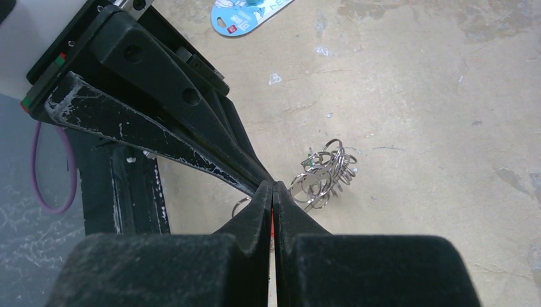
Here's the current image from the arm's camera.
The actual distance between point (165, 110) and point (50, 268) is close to 34.9 cm.
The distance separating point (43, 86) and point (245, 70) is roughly 27.0 cm.
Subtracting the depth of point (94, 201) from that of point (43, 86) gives -24.1 cm.
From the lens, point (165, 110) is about 13.8 cm away.
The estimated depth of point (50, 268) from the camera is 34.5 cm.
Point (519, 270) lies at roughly 25.6 cm from the camera.
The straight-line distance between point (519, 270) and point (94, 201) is 47.5 cm.
